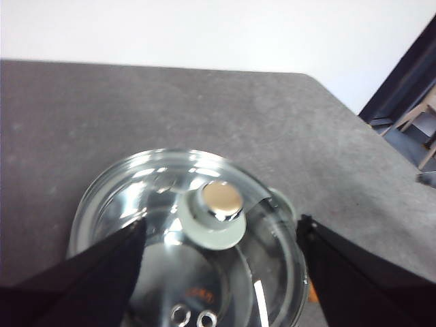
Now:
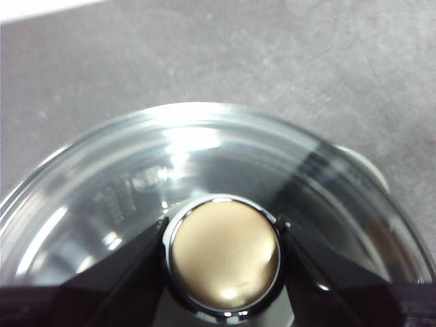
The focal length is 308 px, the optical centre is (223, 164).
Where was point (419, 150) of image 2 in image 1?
[324, 215]
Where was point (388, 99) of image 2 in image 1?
[310, 179]
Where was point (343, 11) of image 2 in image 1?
[290, 117]
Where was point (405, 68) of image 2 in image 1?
[324, 163]
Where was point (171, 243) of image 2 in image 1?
[203, 191]
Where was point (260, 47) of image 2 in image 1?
[232, 126]
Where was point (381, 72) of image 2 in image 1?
[308, 162]
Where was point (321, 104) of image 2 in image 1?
[266, 172]
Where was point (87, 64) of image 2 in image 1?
[109, 107]
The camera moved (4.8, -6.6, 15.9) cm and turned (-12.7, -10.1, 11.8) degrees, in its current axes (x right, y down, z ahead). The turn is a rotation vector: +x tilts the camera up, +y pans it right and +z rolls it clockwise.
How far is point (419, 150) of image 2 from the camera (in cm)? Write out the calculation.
In image 1: (324, 215)
Lens distortion: small
Corrected for the turn = (324, 215) rotated by (12.7, 10.1, -11.8) degrees = (390, 119)
Shift in y = 119 - 150 = -31 px
Pixels from centre = 119 - 164 = -45 px
Depth = (focal length · move down - pixels from centre · move ahead) / shift = (308 · (-6.6) - (-45) · 15.9) / (-31) = (-2032.8 - (-715.5)) / (-31) = -1317.3 / (-31) = 42.5 cm
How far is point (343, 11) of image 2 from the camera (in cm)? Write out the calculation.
In image 1: (290, 117)
Lens distortion: small
Corrected for the turn = (290, 117) rotated by (12.7, 10.1, -11.8) degrees = (336, 18)
Shift in x = 336 - 343 = -7 px, too small to triangulate
Depth by eye ≈ 60.2 cm
